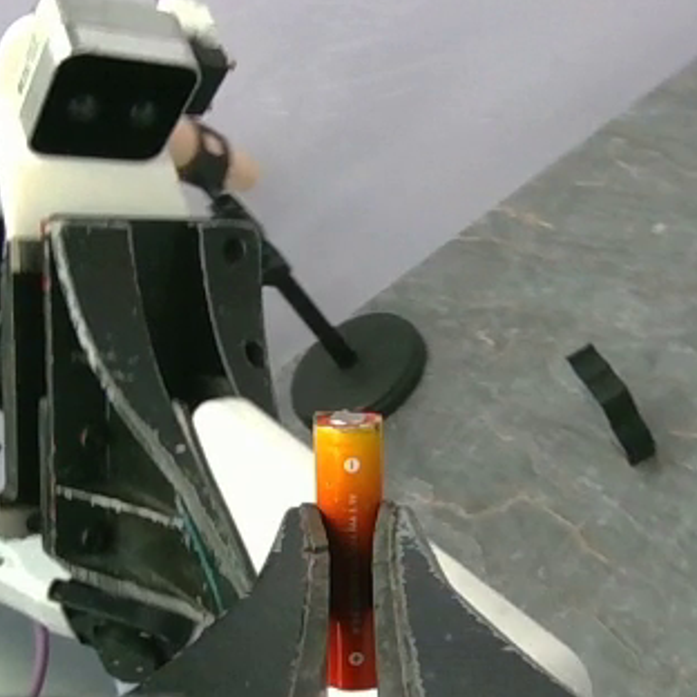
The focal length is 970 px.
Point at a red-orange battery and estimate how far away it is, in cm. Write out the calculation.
Pixel: (347, 432)
Opposite edges: (348, 412), (348, 689)
Apparent size = 689 - 412 = 277 px
Physical size: about 3.9 cm
Depth = focal length * physical size / apparent size = 970 * 3.9 / 277 = 13.7 cm
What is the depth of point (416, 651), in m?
0.088
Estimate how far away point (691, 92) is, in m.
0.788
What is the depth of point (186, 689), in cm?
7.9
